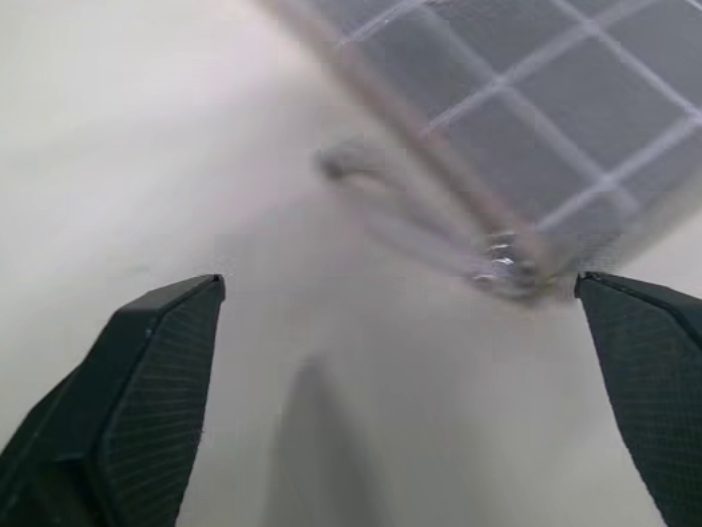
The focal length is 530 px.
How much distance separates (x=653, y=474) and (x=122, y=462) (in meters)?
0.073

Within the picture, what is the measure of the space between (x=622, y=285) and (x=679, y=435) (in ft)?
0.085

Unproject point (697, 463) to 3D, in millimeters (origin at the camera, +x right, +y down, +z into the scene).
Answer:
(45, 26, 67)

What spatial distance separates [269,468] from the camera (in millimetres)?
117

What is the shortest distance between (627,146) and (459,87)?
0.043 metres

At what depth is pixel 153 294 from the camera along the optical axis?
0.089 m

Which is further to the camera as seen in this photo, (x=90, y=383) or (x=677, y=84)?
(x=677, y=84)

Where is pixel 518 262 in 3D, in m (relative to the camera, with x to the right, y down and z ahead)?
(0.038, 0.000, 0.120)

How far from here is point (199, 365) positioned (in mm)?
87

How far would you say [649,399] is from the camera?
0.078 m

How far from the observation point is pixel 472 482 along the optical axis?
0.111 metres

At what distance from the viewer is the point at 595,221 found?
11.6 centimetres

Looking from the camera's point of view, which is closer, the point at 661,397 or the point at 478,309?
the point at 661,397

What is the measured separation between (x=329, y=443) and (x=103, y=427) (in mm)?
69

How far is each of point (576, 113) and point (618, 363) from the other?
6.9cm

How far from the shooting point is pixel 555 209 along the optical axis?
116mm

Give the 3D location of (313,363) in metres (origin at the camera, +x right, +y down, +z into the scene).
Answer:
(-0.009, 0.024, 0.129)

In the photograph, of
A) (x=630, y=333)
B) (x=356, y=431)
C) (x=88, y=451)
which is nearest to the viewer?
(x=88, y=451)

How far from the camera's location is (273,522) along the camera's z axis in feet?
0.366

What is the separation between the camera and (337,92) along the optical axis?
6.42 inches

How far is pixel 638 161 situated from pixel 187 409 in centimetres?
11.2

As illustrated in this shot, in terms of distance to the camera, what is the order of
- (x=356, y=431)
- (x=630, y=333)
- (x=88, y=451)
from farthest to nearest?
(x=356, y=431) → (x=630, y=333) → (x=88, y=451)

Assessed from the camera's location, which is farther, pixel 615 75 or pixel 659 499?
pixel 615 75
